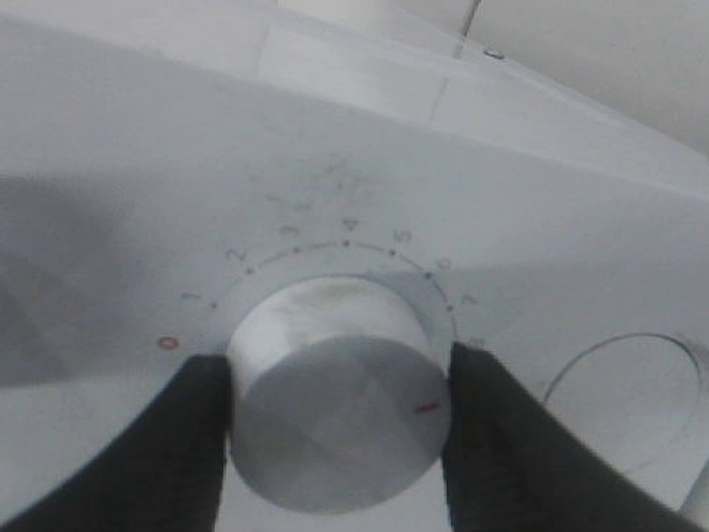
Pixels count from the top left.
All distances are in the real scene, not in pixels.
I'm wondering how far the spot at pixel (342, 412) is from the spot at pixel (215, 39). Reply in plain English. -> The distance of the spot at pixel (215, 39) from the spot at pixel (342, 412) is about 6.7 centimeters.
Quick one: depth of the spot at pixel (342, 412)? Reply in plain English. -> The range from the camera to the spot at pixel (342, 412) is 11.3 centimeters.
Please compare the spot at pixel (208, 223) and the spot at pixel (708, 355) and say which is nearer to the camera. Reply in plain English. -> In the depth comparison of the spot at pixel (208, 223) and the spot at pixel (708, 355), the closer one is the spot at pixel (208, 223).
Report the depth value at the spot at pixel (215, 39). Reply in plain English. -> The spot at pixel (215, 39) has a depth from the camera of 12.5 centimeters.
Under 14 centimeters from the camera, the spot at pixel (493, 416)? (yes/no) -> Yes.
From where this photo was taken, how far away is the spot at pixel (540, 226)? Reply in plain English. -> In this image, the depth of the spot at pixel (540, 226) is roughly 13.0 centimeters.
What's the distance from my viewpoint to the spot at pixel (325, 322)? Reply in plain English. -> The distance between the lens and the spot at pixel (325, 322) is 11.2 centimeters.
